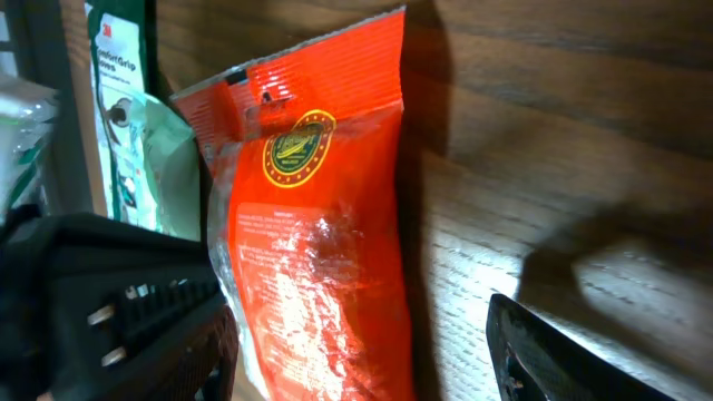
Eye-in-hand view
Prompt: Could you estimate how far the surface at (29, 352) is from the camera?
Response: 11.8 cm.

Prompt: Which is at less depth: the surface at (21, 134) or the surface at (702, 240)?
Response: The surface at (702, 240).

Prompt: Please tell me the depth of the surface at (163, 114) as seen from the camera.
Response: 21.4 cm.

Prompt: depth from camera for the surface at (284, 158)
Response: 12.0 cm.

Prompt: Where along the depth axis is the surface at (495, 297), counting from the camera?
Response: 9.8 cm.

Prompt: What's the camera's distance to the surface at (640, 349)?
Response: 8.2 cm.

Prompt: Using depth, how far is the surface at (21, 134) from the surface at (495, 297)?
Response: 16.1 cm.

